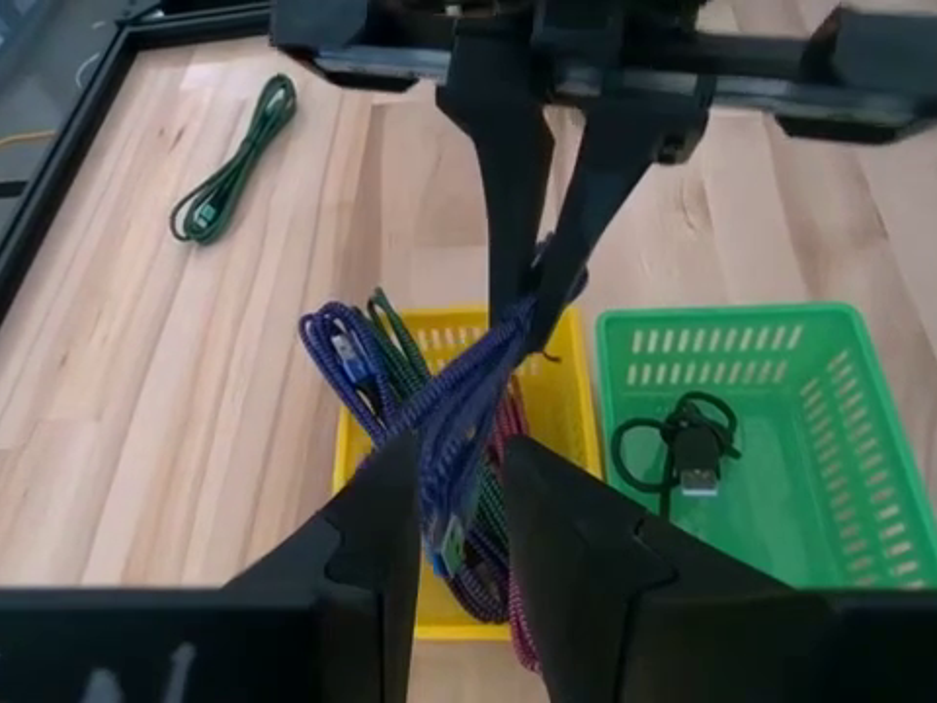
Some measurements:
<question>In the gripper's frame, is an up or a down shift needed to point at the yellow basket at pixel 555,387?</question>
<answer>Down</answer>
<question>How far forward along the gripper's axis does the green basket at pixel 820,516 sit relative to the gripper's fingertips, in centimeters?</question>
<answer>Around 14.7 cm</answer>
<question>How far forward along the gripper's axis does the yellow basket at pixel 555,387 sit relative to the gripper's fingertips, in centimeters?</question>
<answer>Around 19.6 cm</answer>
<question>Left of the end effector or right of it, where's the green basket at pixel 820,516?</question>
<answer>Right</answer>
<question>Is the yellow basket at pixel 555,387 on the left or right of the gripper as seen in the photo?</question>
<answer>Right</answer>
